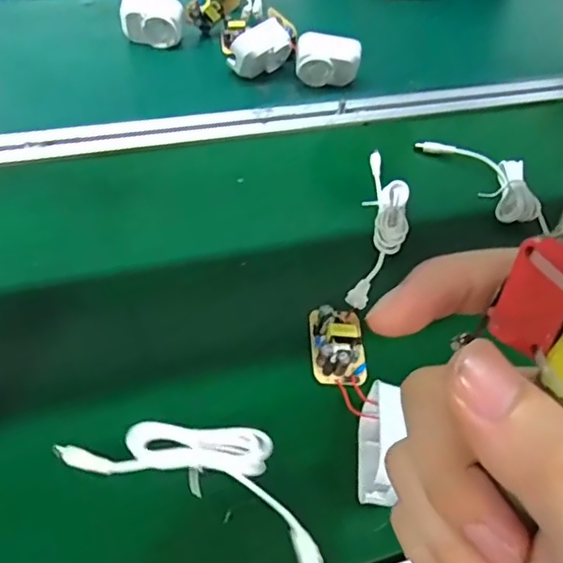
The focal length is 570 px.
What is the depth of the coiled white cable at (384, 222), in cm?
49.5
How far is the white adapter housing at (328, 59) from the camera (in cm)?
63.5
